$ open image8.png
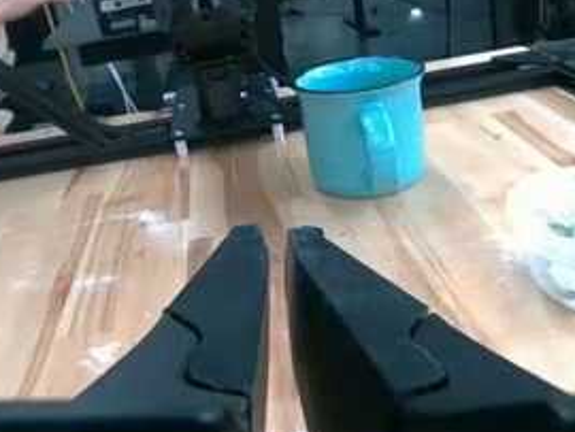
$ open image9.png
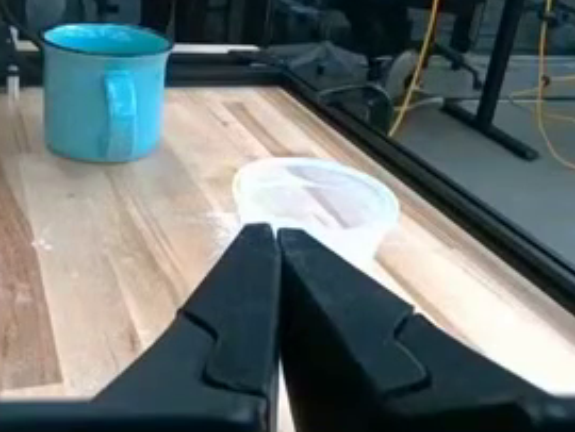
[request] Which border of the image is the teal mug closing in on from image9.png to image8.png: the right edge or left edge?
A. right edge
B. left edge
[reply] A
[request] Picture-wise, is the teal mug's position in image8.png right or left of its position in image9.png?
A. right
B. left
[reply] A
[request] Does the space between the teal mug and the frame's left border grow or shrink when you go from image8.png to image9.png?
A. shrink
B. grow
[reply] A
